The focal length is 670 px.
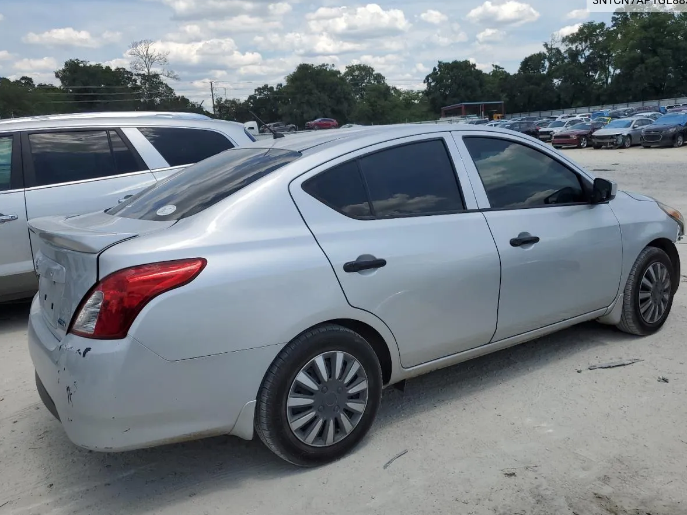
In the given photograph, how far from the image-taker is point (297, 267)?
321 centimetres

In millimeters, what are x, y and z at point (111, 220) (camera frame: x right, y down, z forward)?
(-1269, -201, 3668)

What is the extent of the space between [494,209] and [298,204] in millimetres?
1348

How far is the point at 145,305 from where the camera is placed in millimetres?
2862

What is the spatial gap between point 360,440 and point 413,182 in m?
1.47

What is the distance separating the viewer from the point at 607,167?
2143 centimetres

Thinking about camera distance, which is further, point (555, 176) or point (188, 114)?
point (188, 114)

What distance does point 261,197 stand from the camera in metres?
3.32

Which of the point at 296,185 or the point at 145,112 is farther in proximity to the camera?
the point at 145,112

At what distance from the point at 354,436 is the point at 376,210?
1205 millimetres

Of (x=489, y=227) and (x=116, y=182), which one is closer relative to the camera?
(x=489, y=227)

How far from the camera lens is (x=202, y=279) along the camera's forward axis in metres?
2.97

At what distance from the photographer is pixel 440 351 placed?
3.84 m

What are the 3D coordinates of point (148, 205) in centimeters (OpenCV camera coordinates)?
(-111, -30, 381)

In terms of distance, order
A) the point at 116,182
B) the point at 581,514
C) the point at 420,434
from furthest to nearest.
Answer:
the point at 116,182 → the point at 420,434 → the point at 581,514

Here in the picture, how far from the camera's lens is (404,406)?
4134 mm

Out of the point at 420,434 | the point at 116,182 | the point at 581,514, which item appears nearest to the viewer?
the point at 581,514

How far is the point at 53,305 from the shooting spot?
329 cm

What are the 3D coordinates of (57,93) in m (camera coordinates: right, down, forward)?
(-29.01, -16.70, 68.09)

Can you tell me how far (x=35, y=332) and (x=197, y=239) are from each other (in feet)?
3.51

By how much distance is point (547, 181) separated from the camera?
4488 mm

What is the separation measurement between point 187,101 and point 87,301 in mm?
55950

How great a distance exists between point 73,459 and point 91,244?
135 cm
